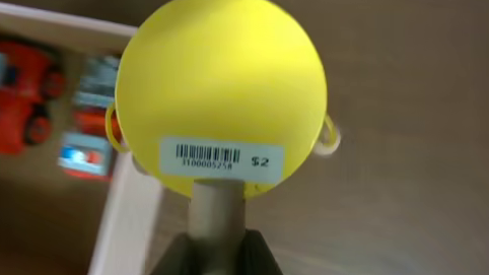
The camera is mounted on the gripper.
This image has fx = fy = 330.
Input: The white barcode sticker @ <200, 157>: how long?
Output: 3.0 cm.
